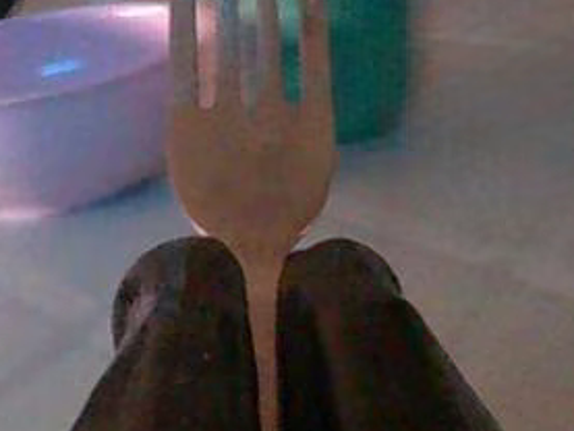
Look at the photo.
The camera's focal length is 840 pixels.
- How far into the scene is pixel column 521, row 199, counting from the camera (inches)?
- approx. 12.5 in
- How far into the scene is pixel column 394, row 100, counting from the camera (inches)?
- approx. 14.2 in
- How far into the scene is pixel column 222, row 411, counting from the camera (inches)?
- approx. 2.6 in
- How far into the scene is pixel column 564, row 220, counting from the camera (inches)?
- approx. 11.9 in
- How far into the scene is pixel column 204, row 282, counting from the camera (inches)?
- approx. 3.3 in
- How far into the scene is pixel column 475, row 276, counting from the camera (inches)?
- approx. 10.8 in
